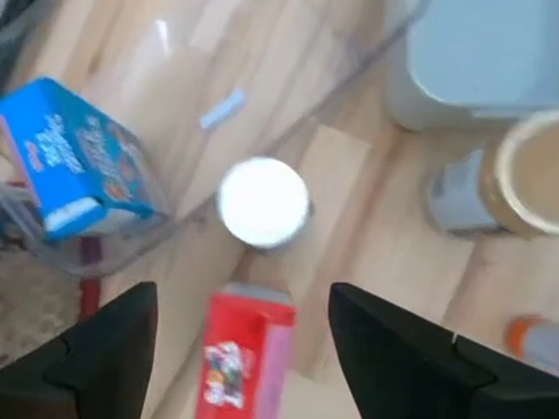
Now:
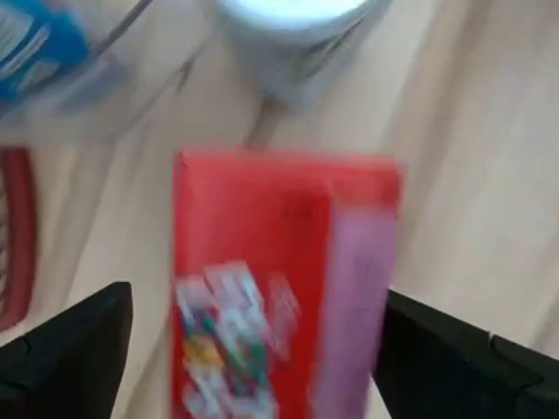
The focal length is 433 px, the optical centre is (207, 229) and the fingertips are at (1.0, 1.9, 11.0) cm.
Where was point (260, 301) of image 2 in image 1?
[238, 358]
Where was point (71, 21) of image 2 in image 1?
[148, 207]
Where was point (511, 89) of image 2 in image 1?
[387, 253]
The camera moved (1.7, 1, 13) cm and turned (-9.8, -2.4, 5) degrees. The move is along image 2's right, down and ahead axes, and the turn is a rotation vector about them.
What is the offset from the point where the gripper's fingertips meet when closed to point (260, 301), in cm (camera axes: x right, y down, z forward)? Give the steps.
In image 1: (238, 358)
Lens distortion: small
Corrected for the turn = (238, 358) rotated by (9.8, 2.4, -5) degrees = (263, 277)
Shift in y = 277 - 301 = -24 px
Pixels from centre = 277 - 229 = 48 px
Depth = (focal length * move down - pixels from centre * move ahead) / shift = (433 * 1 - 48 * 13) / (-24) = (433 - 624) / (-24) = -191 / (-24) = 8.0 cm
Right of the camera = (x - centre x) * depth / focal length = (260 - 207) * 8.0 / 433 = 1.0 cm
Down from the camera = (y - centre y) * depth / focal length = (301 - 229) * 8.0 / 433 = 1.3 cm
Offset = (right, down, depth) - fingertips = (1.0, 1.3, 8.0) - (1.0, 1.9, 11.0) = (0.0, -0.6, -3.0) cm
Between the fingers? maybe
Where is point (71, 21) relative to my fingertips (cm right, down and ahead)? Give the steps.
In image 1: (148, 207)
Lens distortion: small
Corrected for the turn = (148, 207) rotated by (9.8, 2.4, -5) degrees = (160, 136)
Shift in y = 136 - 21 = 115 px
Pixels from centre = 136 - 229 = -93 px
Depth = (focal length * move down - pixels from centre * move ahead) / shift = (433 * 1 - (-93) * 13) / 115 = (433 - (-1209)) / 115 = 1642 / 115 = 14.3 cm
Right of the camera = (x - centre x) * depth / focal length = (71 - 207) * 14.3 / 433 = -4.5 cm
Down from the camera = (y - centre y) * depth / focal length = (21 - 229) * 14.3 / 433 = -6.9 cm
Offset = (right, down, depth) - fingertips = (-4.5, -6.9, 14.3) - (1.0, 1.9, 11.0) = (-5.5, -8.8, 3.3) cm
Between the fingers? no
